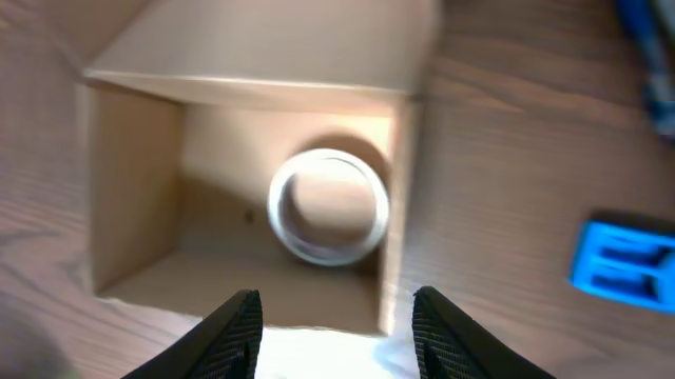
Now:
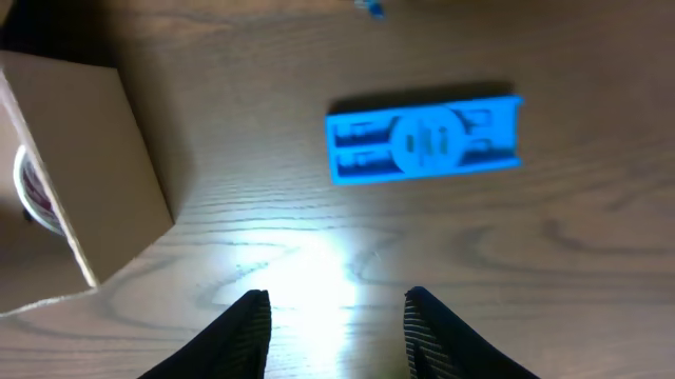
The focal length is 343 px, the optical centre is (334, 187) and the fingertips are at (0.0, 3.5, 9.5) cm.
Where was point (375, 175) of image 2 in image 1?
[624, 294]
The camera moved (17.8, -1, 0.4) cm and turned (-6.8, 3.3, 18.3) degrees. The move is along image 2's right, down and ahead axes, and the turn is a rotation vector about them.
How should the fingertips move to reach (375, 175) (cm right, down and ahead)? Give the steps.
Match in image 1: (624, 294)
Lens distortion: small
Without the rotation = (624, 294) rotated by (6.8, -3.3, -18.3) degrees = (600, 161)
Disparity in x = 600 - 375 = 225 px
Pixels from centre = 600 - 334 = 266 px
Depth = (focal length * move right - pixels from centre * move ahead) / disparity = (343 * 17.8 - 266 * 0.4) / 225 = (6105.4 - 106.4) / 225 = 5999 / 225 = 26.7 cm
Right of the camera = (x - centre x) * depth / focal length = (375 - 334) * 26.7 / 343 = 3.2 cm
Down from the camera = (y - centre y) * depth / focal length = (175 - 187) * 26.7 / 343 = -0.9 cm
Offset = (right, down, depth) - fingertips = (3.2, -0.9, 26.7) - (0.0, 3.5, 9.5) = (3.2, -4.4, 17.2) cm
If I closed now, would that point be between the fingertips? no
